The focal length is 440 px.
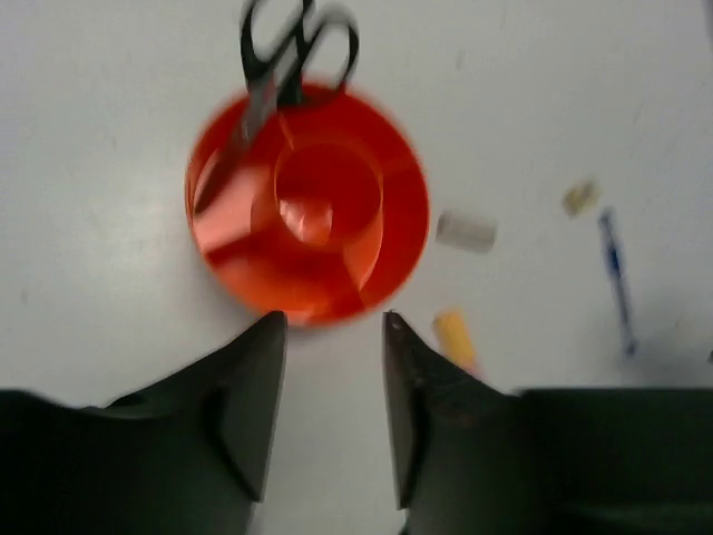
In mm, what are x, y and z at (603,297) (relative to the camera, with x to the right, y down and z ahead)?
(267, 26, 453)

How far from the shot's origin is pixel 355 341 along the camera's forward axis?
0.361 meters

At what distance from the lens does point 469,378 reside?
0.089 m

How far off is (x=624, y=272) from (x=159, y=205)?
461mm

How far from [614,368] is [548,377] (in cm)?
8.7

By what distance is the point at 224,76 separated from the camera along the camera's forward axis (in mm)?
342

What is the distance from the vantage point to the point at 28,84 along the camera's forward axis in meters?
0.297

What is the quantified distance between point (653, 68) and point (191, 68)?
1.685 feet

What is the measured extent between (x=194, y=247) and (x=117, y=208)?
0.059m

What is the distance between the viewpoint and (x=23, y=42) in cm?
29.9

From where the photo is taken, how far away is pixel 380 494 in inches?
14.09

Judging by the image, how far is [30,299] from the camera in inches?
11.36

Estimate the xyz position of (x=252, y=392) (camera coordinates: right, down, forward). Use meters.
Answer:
(-0.022, 0.028, 0.101)

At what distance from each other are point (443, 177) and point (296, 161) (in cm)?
18.6

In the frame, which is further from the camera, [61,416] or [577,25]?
[577,25]

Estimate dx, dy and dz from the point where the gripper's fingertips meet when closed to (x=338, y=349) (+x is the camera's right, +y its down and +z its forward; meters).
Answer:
(-0.003, 0.046, 0.206)

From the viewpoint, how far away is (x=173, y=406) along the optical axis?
0.069 meters

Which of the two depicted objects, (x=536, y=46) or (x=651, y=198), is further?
(x=651, y=198)

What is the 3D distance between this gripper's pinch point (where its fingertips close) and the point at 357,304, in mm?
138

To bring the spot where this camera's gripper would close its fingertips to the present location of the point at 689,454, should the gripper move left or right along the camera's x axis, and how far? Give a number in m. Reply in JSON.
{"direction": "right", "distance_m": 0.030}

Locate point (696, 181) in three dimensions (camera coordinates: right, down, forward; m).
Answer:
(0.416, -0.108, 0.516)

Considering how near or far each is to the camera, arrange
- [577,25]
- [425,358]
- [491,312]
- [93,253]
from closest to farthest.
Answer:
[425,358] < [93,253] < [491,312] < [577,25]

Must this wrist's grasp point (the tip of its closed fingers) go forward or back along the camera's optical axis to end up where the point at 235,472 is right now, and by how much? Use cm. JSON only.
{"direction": "back", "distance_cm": 6.2}

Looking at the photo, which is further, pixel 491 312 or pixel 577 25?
pixel 577 25

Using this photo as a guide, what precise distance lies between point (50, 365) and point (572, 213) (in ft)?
1.549

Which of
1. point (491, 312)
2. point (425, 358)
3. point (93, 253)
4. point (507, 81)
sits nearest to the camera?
point (425, 358)

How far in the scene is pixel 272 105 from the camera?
25.1 cm
